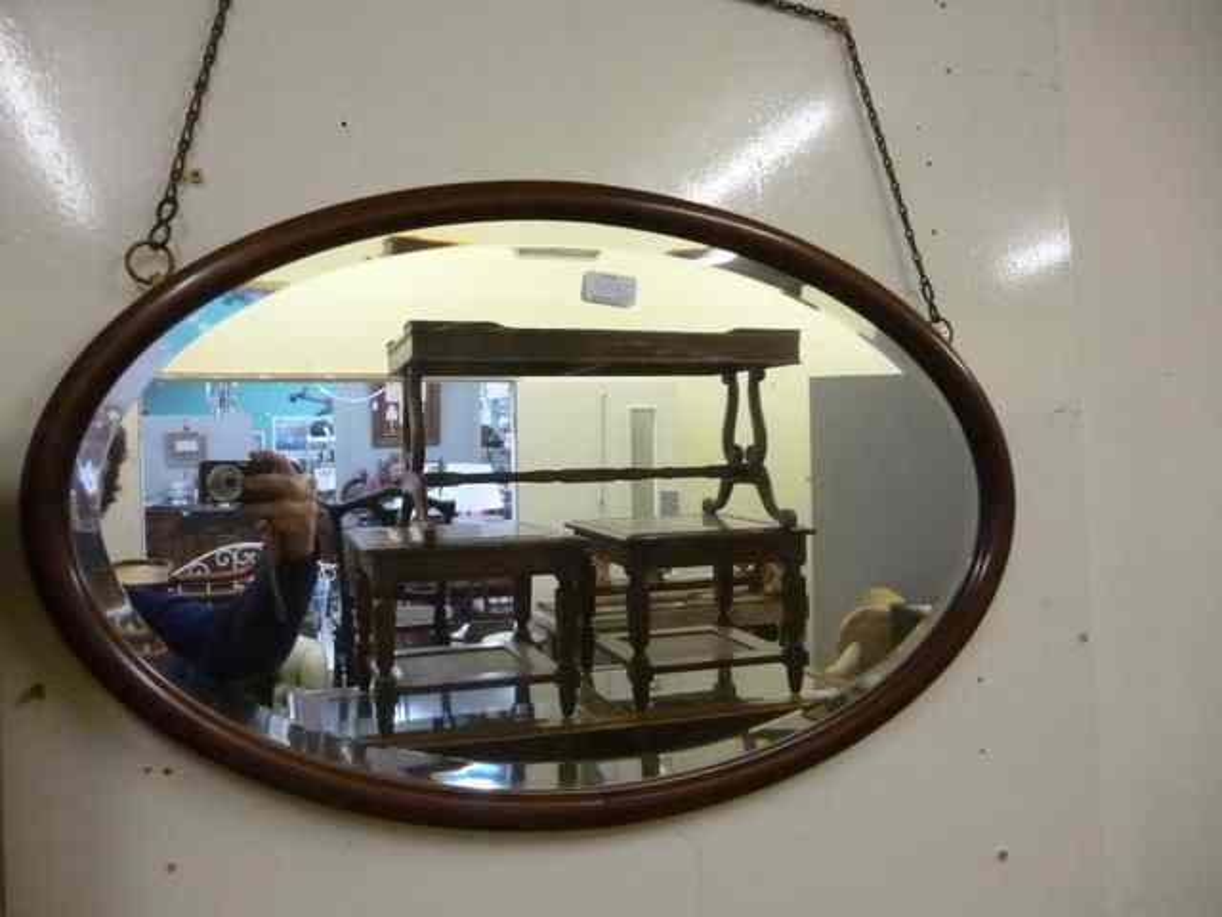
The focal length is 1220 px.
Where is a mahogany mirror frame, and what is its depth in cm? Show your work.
Location: (419, 793)
Edge pixels: (21, 511), (1007, 503)
Apparent size = √((1007 - 21)² + (511 - 503)²) = 986 px
Physical size ≈ 79.0 cm
Distance = focal length × physical size / apparent size = 1220 × 79.0 / 986 = 97.7 cm
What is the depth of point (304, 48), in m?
0.981
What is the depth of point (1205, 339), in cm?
127.2
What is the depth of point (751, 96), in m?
1.083
